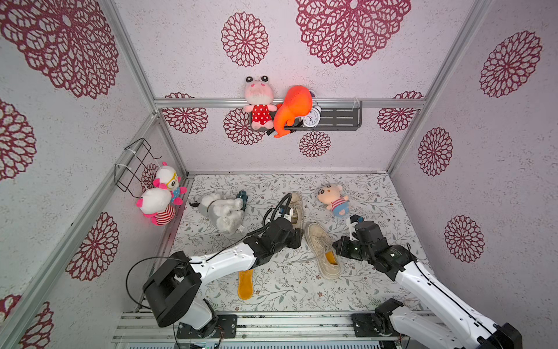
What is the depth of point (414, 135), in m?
1.062
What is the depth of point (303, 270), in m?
0.886
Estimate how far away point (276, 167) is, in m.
1.263
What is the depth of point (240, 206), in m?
0.956
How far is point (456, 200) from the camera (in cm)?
82.3
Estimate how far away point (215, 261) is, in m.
0.504
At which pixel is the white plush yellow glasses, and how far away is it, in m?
(166, 178), 0.951 m
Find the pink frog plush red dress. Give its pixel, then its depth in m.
(259, 92), 0.835 m
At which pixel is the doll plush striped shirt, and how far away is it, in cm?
(330, 195), 104.8 cm
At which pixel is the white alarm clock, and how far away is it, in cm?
(312, 119), 91.9 cm
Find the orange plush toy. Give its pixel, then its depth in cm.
(297, 103), 84.3 cm
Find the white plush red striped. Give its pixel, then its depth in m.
(154, 204), 0.867 m
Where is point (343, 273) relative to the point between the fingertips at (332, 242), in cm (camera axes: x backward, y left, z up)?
-6.9, -6.2, -14.0
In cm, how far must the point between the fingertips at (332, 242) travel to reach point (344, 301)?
22.5
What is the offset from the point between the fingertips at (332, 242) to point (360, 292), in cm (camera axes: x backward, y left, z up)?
-2.5, -11.7, -19.5
